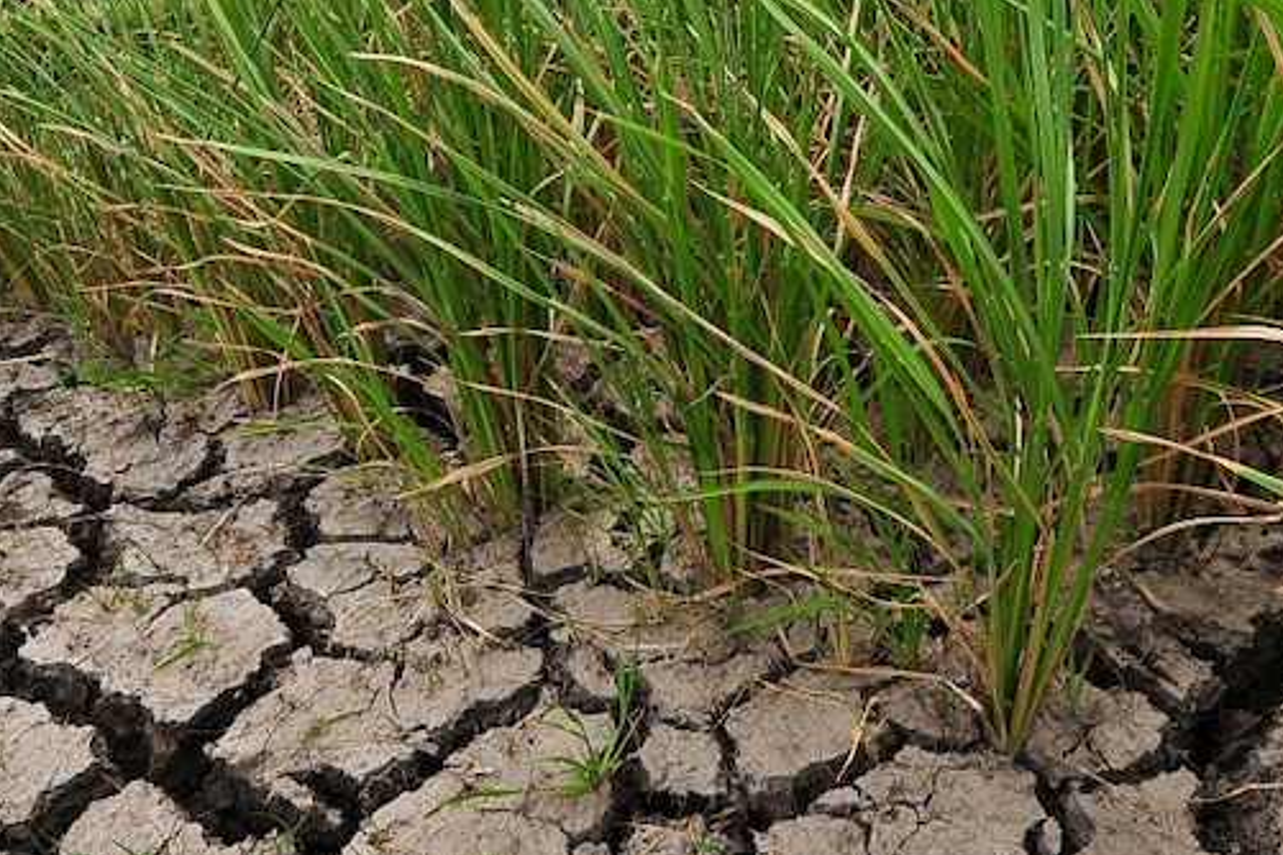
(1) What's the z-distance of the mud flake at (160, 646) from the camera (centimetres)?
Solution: About 114.5 cm.
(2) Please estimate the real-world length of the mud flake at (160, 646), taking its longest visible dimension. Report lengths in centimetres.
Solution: About 17.0 cm.
